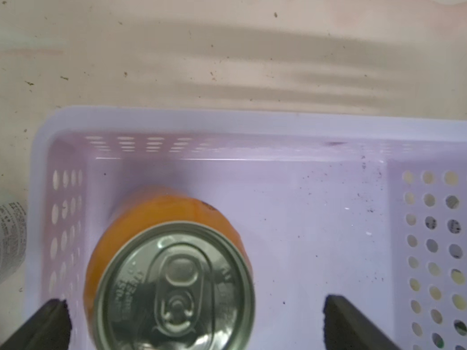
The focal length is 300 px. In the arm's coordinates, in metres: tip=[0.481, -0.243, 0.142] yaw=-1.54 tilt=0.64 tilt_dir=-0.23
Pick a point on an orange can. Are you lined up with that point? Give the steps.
Orange can: at (170, 269)
Spot straight below the gripper: (192, 306)
Gap right in the image ~ -0.008 m
Gap up in the image ~ 0.012 m
Image right, in the arm's axes = (cos(yaw), sin(yaw)) = (cos(-1.54), sin(-1.54)) = (0.031, -1.000)
Image up, in the arm's axes = (-sin(yaw), cos(yaw)) = (1.000, 0.031)
Move = gap right * image right + gap up * image up = -0.008 * (0.031, -1.000) + 0.012 * (1.000, 0.031) = (0.012, 0.008) m
New position = tip + move = (0.481, -0.243) + (0.012, 0.008) = (0.493, -0.235) m
Distance to move = sqrt(0.012**2 + 0.008**2) = 0.014 m
Lined up (within 0.02 m)? 0.014 < 0.02, so yes
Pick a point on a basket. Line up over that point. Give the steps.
Basket: at (369, 208)
Spot straight below the gripper: (192, 306)
Gap right in the image ~ 0.166 m
Gap up in the image ~ 0.023 m
Image right, in the arm's axes = (cos(yaw), sin(yaw)) = (cos(-1.54), sin(-1.54)) = (0.031, -1.000)
Image up, in the arm's axes = (-sin(yaw), cos(yaw)) = (1.000, 0.031)
Move = gap right * image right + gap up * image up = 0.166 * (0.031, -1.000) + 0.023 * (1.000, 0.031) = (0.028, -0.165) m
New position = tip + move = (0.481, -0.243) + (0.028, -0.165) = (0.509, -0.408) m
Distance to move = sqrt(0.028**2 + (-0.165)**2) = 0.167 m
Lined up before moving (within 0.02 m)? 0.167 >= 0.02, so no
